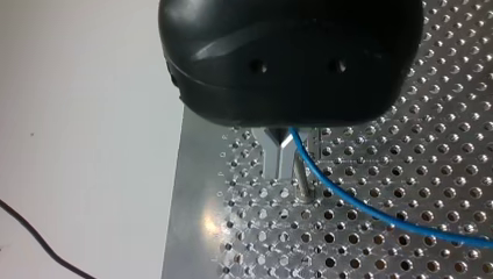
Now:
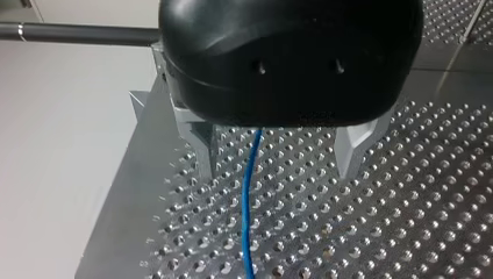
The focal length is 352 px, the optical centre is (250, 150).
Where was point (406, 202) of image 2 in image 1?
[438, 43]
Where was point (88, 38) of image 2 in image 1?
out of view
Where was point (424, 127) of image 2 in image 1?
out of view
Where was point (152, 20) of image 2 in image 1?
out of view
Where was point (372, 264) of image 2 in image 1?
[403, 98]
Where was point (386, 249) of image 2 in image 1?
[416, 85]
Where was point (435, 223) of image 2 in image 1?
[463, 58]
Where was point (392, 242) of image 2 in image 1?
[422, 79]
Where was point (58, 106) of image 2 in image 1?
out of view
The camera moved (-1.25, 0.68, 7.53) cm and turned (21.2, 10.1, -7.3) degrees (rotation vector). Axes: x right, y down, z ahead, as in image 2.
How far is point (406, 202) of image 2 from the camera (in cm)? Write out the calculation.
In image 1: (438, 43)
Lens distortion: small
With the camera's turn undone = (438, 43) rotated by (-21.2, -10.1, 7.3) degrees = (363, 198)
Disparity in x = 363 - 406 = -43 px
Pixels from centre = 363 - 250 = 113 px
Depth = (focal length × move right - pixels from centre × move ahead) / disparity = (352 × (-1.25) - 113 × 7.53) / (-43) = (-440 - 850.89) / (-43) = -1290.89 / (-43) = 30.0 cm
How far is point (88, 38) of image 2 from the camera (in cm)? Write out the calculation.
In image 1: out of view, so can't triangulate
Estimated depth ≈ 56.2 cm
